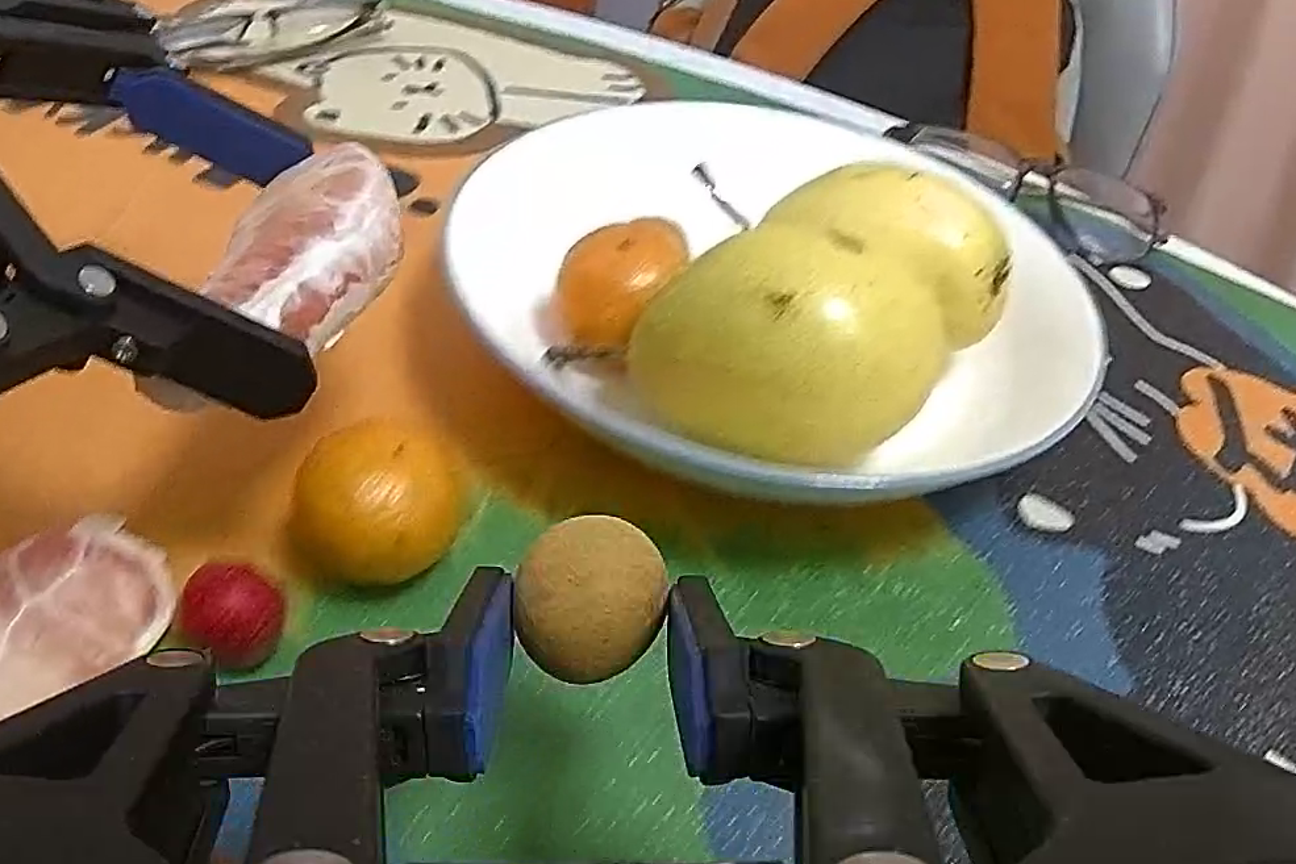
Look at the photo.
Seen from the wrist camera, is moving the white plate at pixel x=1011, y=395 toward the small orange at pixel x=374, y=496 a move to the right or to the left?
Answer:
left
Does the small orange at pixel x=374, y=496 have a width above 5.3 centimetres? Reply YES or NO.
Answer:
NO
